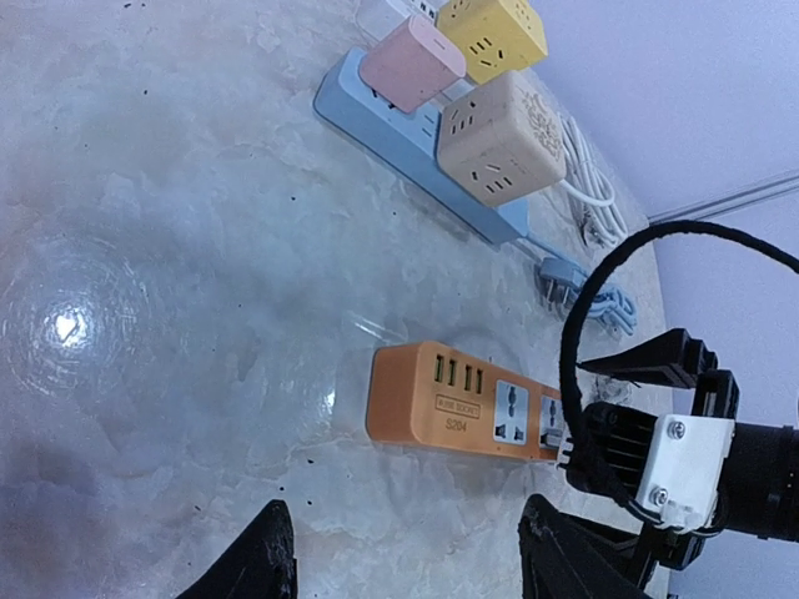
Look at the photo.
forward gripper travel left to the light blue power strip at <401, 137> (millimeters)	190
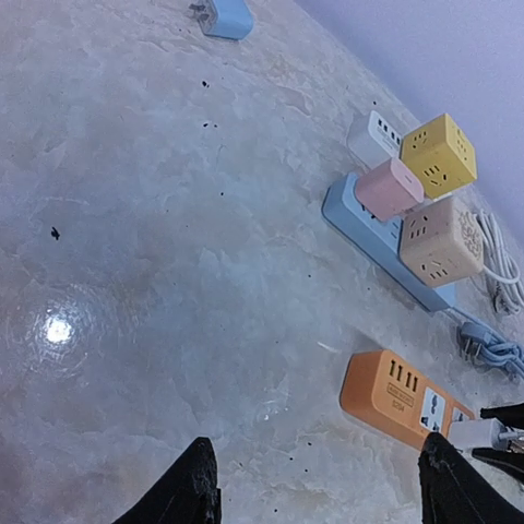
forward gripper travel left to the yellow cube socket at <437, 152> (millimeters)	302
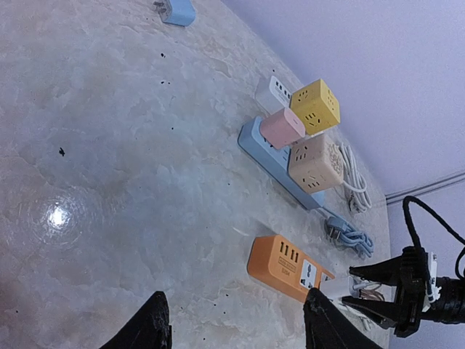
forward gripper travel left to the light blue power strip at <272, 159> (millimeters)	240
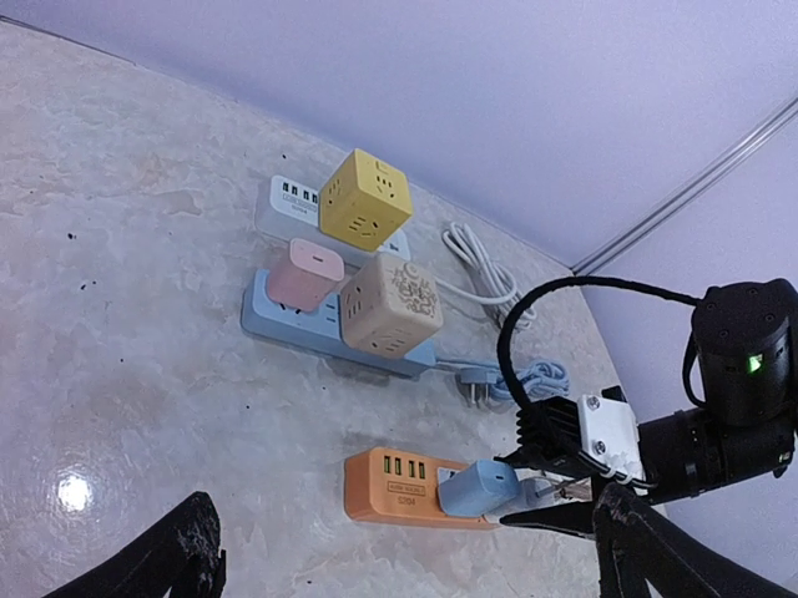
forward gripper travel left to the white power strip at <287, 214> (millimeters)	299
